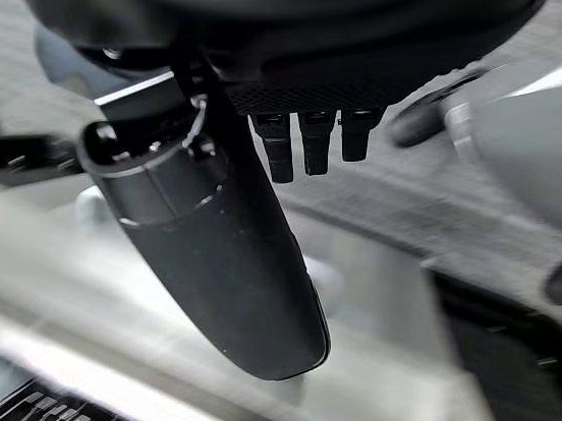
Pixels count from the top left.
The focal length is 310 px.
viewer distance to point [172, 41]: 5 centimeters
depth reading for point [42, 42]: 5 centimeters
3D dist point [180, 16] to point [214, 340]: 8 centimeters
Euclidean distance point [172, 41] to point [222, 304]: 6 centimeters
distance camera to point [214, 340]: 9 centimeters
